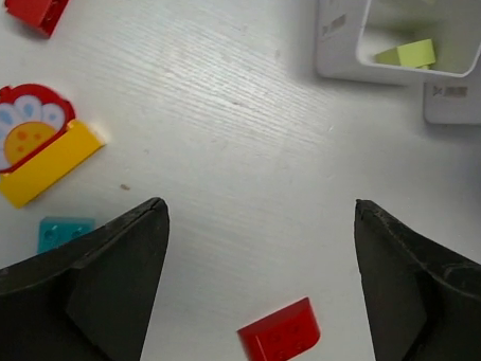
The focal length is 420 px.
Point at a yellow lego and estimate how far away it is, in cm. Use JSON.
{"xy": [22, 184], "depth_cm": 25.1}
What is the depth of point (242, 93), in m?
0.319
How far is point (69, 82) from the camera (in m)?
0.283
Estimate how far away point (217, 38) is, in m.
0.312
